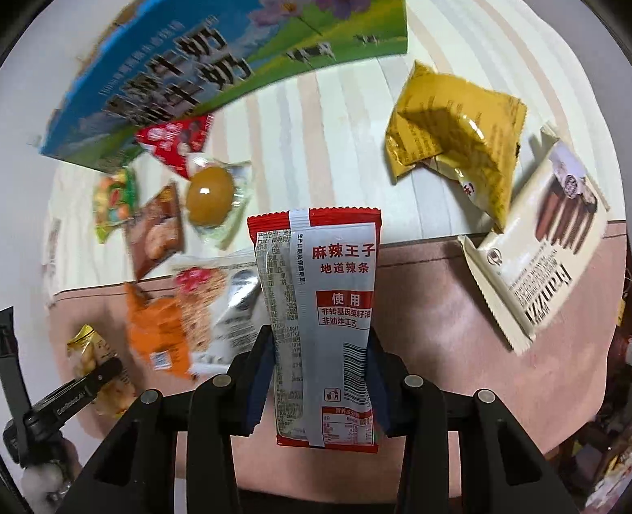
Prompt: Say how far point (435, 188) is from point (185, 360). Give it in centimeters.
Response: 23.4

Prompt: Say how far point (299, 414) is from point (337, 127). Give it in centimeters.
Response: 18.1

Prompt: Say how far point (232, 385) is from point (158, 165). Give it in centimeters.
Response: 25.3

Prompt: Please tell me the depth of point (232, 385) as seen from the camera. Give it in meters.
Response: 0.068

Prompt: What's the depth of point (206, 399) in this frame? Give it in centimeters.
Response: 6.0

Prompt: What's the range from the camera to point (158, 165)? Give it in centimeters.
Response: 22.0

